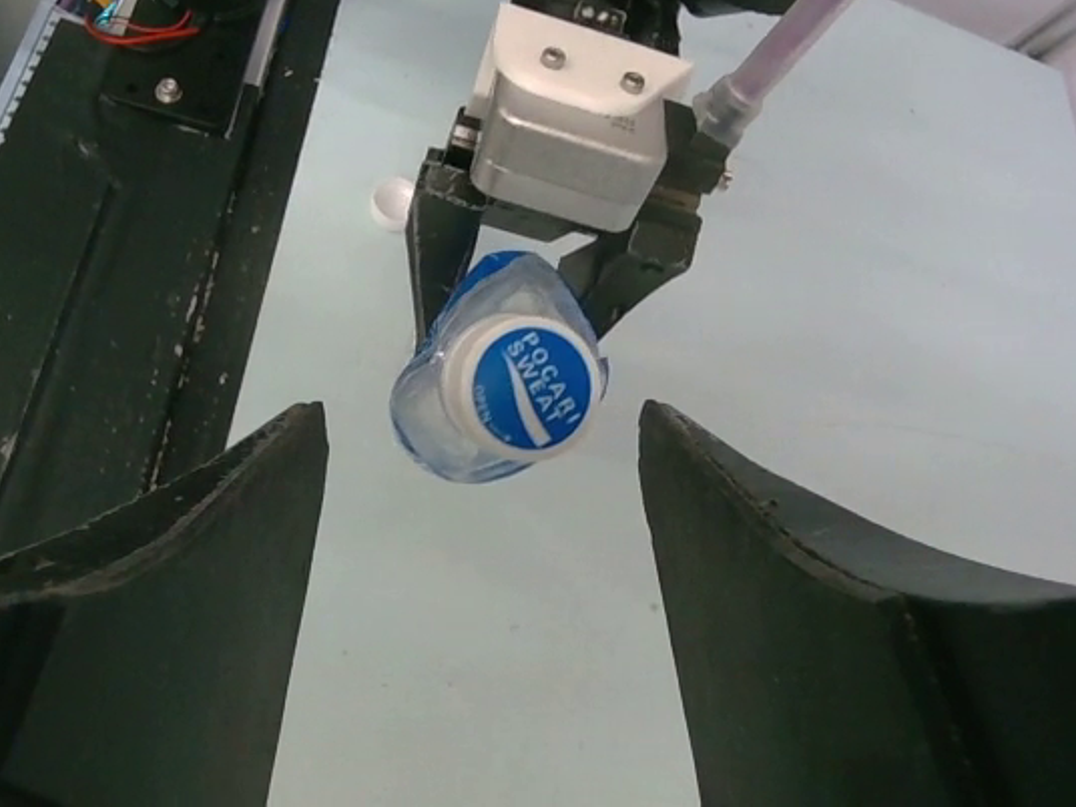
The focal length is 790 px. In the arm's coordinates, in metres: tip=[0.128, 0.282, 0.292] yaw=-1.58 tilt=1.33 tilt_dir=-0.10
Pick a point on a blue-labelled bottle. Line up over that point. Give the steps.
Blue-labelled bottle: at (498, 394)
Where the gripper would land: (477, 420)
Gap right in the picture ≈ 0.004 m
Gap up in the picture ≈ 0.005 m
Picture right, in the arm's axes = (cos(yaw), sin(yaw)) = (cos(-1.58), sin(-1.58)) = (-0.009, -1.000)
Picture up, in the arm's axes = (-sin(yaw), cos(yaw)) = (1.000, -0.009)
Move = gap right × picture right + gap up × picture up = 0.004 × (-0.009, -1.000) + 0.005 × (1.000, -0.009) = (0.005, -0.004) m
Goal = tip + move = (0.128, 0.282) + (0.005, -0.004) = (0.133, 0.278) m
Length of the move = √(0.005² + (-0.004)²) = 0.006 m
Lined up before moving (within 0.02 m)? 0.006 < 0.02, so yes
